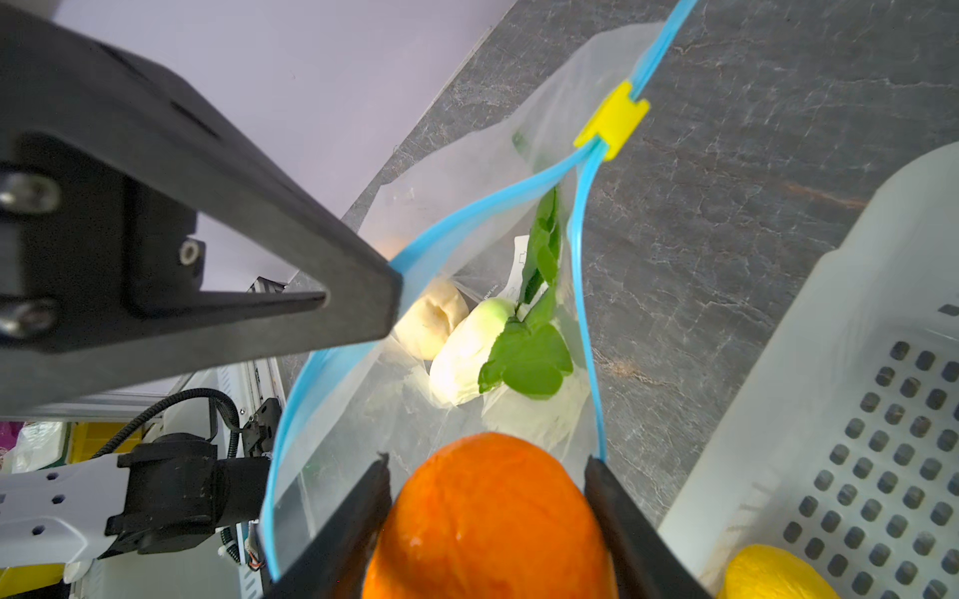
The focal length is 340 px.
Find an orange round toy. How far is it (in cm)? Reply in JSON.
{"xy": [491, 529], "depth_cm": 6.4}
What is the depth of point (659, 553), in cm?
6.3
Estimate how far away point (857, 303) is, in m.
0.128
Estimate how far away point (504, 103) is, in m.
0.410
